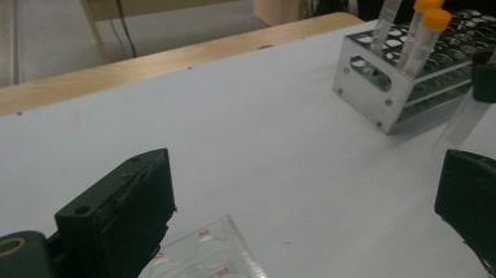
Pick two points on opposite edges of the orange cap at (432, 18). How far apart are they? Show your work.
Physical size ≈ 2.1 cm
Endpoints: (423, 15), (448, 23)
Apparent size = sqrt((448 - 423)^2 + (23 - 15)^2) = 26 px
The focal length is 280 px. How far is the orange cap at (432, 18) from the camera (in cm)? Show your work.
Distance from the camera = focal length * physical size / apparent size = 280 * 2.1 / 26 = 22.6 cm
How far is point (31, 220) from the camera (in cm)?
22.5
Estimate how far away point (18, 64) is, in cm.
158.8
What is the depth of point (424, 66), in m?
0.287
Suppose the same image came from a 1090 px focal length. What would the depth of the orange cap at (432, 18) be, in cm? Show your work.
Distance from the camera = focal length * physical size / apparent size = 1090 * 2.1 / 26 = 88.0 cm
